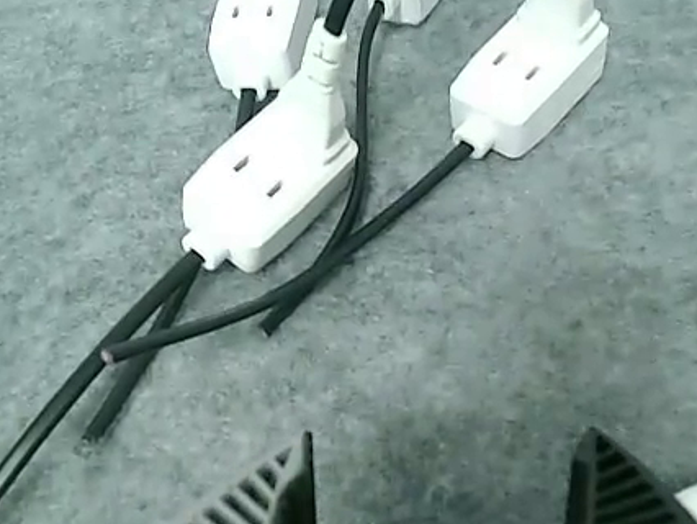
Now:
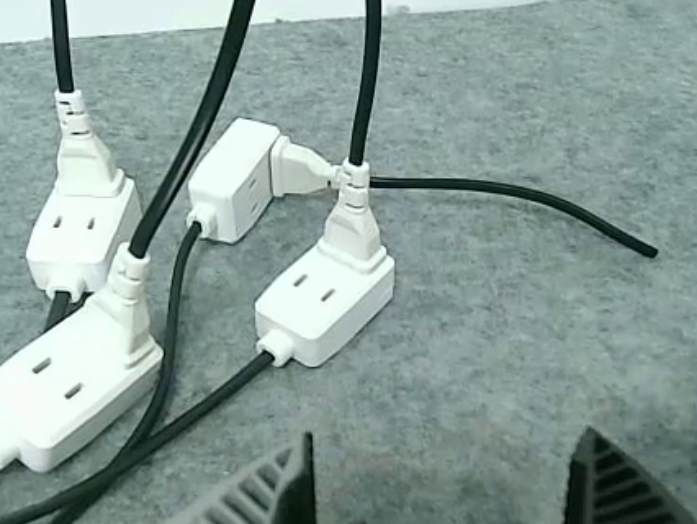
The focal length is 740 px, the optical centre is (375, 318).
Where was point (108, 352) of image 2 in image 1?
[307, 146]
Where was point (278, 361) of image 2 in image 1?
[478, 152]
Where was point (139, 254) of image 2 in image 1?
[336, 31]
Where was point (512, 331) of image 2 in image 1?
out of view
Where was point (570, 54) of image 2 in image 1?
out of view
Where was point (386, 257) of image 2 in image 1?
[600, 24]
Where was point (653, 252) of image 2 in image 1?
out of view
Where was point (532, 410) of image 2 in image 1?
out of view
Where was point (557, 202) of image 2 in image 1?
out of view
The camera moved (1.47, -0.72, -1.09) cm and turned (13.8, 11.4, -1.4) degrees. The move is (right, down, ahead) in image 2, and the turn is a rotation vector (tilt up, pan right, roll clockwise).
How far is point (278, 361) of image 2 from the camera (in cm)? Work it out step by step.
Same point in image 1: (478, 152)
Lens distortion: small
With the camera's turn undone = (478, 152) rotated by (-13.8, -11.4, 1.4) degrees = (330, 335)
Disparity in x = 330 - 278 = 52 px
Pixels from centre = 330 - 375 = -45 px
Depth = (focal length * move right - pixels from centre * move ahead) / disparity = (740 * 1.47 - (-45) * (-1.09)) / 52 = (1087.8 - 49.05) / 52 = 1038.75 / 52 = 20.0 cm
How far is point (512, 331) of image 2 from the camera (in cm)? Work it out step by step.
Same point in image 1: out of view, so can't triangulate
Depth: about 22.5 cm
